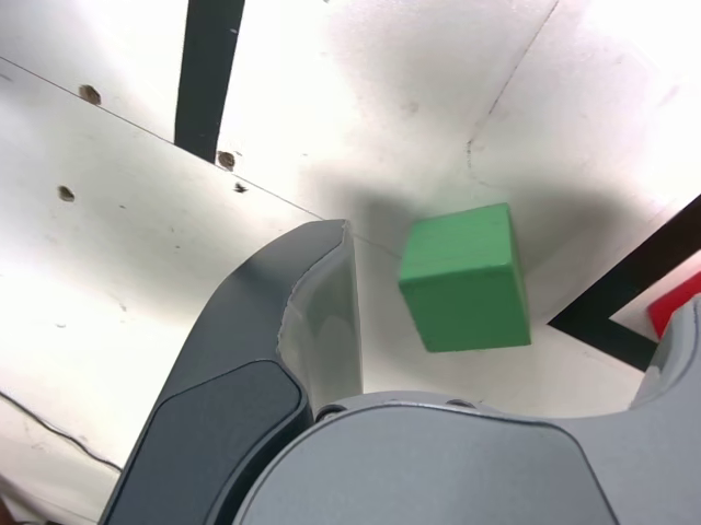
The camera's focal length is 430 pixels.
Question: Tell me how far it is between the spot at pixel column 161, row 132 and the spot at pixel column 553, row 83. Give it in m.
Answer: 0.156

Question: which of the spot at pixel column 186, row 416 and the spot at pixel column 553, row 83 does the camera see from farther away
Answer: spot at pixel column 553, row 83

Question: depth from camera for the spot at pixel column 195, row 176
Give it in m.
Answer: 0.196

